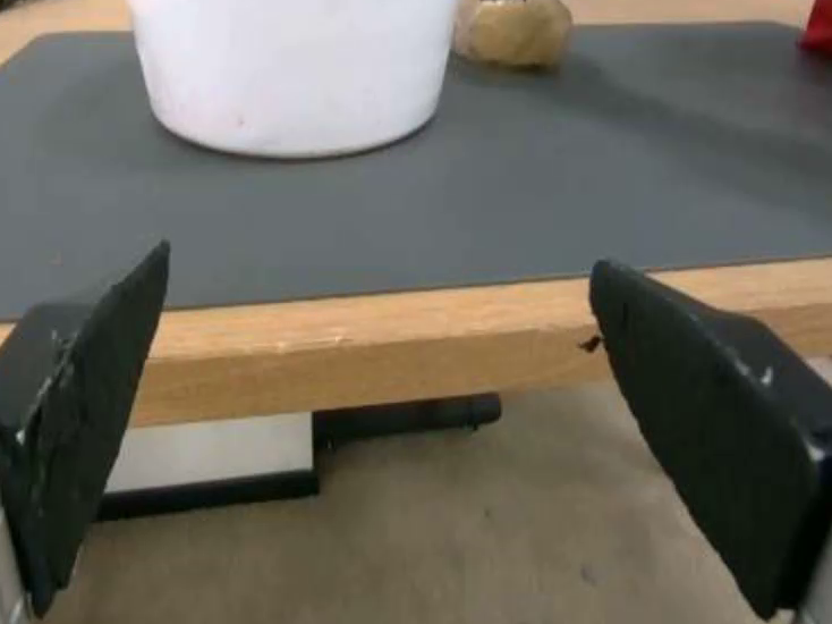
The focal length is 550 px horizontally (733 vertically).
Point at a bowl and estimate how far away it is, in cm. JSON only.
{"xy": [296, 25], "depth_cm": 27.2}
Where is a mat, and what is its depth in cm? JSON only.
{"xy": [470, 196], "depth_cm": 28.8}
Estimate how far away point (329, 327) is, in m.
0.22
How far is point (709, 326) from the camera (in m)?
0.09
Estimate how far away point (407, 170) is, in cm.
30.9
